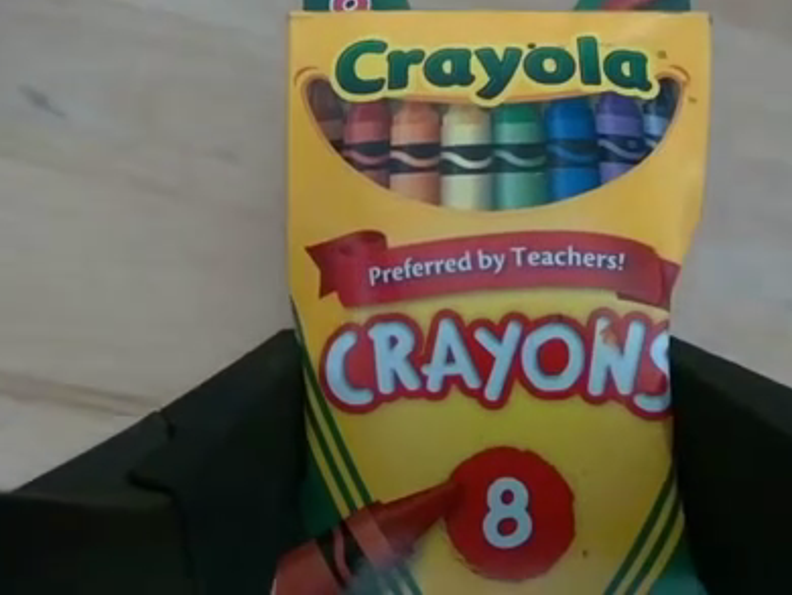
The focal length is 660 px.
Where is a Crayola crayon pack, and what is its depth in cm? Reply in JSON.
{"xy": [498, 128], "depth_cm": 10.0}
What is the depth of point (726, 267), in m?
0.184
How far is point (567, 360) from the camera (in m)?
0.093
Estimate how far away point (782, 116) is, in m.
0.199
